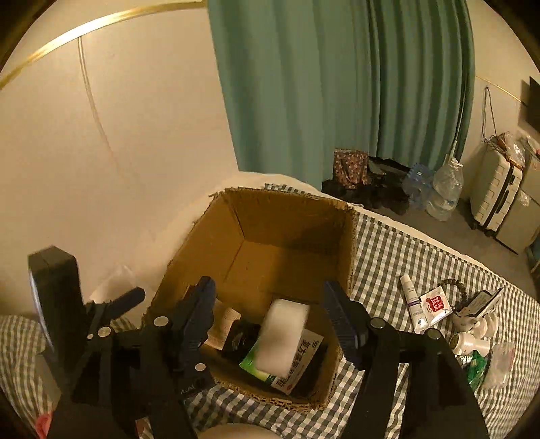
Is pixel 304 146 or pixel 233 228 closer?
pixel 233 228

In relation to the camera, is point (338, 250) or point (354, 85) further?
point (354, 85)

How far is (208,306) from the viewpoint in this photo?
9.4 centimetres

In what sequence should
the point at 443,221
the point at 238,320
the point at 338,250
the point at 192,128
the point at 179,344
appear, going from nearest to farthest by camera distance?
the point at 179,344 → the point at 238,320 → the point at 338,250 → the point at 192,128 → the point at 443,221

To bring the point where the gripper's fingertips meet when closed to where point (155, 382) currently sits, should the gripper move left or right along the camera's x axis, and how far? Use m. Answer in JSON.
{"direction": "left", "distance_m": 0.037}

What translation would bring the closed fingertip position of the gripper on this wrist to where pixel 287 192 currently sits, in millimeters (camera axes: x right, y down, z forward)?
(24, -83, 163)

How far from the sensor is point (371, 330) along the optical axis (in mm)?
71

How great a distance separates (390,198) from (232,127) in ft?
3.752

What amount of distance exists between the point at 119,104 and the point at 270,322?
45.1 cm

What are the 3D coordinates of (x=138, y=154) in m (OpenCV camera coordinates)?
(-0.273, -0.148, 0.349)

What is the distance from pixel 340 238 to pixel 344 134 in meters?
1.268

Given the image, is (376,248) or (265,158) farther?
(265,158)

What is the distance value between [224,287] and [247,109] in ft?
1.887

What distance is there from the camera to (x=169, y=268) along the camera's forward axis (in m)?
0.232

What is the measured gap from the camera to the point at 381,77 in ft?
3.957

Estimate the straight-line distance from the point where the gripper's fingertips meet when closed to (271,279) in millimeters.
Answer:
234

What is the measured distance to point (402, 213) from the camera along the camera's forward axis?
1.199 m

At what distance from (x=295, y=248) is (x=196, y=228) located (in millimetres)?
190

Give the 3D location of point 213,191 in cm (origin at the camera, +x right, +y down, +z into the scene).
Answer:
(-15.6, -9.4, 54.9)

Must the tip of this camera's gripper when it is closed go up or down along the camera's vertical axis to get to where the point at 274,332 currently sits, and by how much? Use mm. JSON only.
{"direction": "down", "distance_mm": 88}

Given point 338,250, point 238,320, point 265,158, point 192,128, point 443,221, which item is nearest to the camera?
point 238,320

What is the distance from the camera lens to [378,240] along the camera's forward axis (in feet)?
1.234

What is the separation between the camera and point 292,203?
302 mm

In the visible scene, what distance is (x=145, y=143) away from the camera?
351mm

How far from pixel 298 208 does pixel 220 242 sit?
140 mm

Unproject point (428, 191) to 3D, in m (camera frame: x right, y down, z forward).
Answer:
(1.094, -0.238, 1.108)

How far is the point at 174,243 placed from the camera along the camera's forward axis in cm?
44.7
